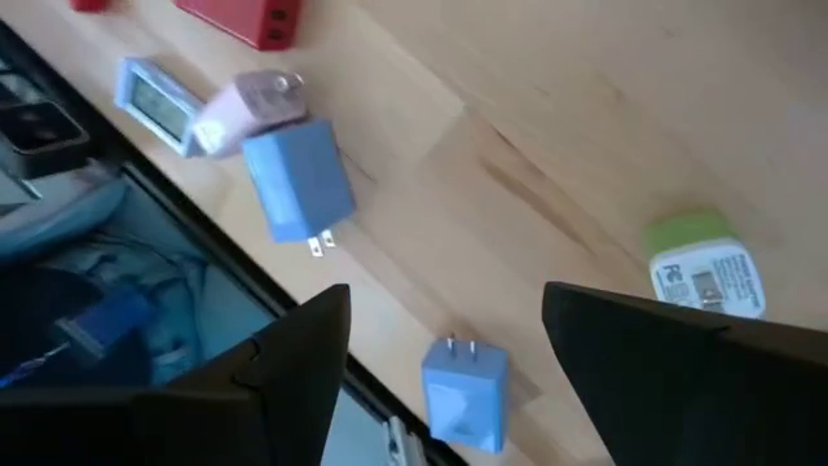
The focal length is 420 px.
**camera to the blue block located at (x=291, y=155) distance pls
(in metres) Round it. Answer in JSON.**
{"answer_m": 0.20}

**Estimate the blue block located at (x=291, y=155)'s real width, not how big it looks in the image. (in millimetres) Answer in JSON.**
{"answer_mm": 49}

